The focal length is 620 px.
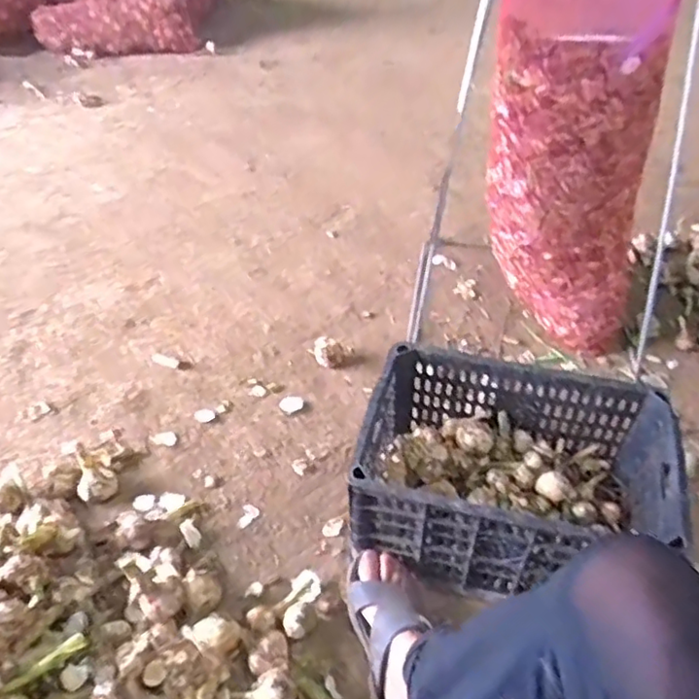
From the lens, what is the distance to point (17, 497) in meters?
1.011

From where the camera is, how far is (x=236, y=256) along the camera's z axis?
1.592m

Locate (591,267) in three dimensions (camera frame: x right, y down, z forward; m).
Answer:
(0.478, -0.159, 1.218)

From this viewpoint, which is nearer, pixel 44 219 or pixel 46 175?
pixel 44 219

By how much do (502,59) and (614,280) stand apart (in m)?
0.478

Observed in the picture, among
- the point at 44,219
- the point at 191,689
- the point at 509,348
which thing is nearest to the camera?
the point at 191,689

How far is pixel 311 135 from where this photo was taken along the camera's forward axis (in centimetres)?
201.8

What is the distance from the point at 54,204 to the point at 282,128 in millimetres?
743

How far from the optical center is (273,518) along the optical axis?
3.337 ft

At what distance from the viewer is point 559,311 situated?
127.8 centimetres

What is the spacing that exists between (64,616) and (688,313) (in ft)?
4.625

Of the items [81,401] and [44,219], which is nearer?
[81,401]

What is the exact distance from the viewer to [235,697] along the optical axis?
0.763m

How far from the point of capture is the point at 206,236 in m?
1.663

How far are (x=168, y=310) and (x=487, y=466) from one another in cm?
82.1

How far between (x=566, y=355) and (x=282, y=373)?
1.972 ft

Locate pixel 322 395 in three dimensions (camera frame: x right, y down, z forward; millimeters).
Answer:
(-53, 93, 1241)

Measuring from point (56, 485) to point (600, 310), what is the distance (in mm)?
1061

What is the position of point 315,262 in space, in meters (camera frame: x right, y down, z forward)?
(-0.083, -0.213, 1.588)

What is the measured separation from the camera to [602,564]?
0.429 m

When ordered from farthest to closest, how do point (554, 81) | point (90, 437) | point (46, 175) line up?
point (46, 175) → point (90, 437) → point (554, 81)

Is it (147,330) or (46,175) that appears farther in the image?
(46,175)

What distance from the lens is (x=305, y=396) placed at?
4.037 feet
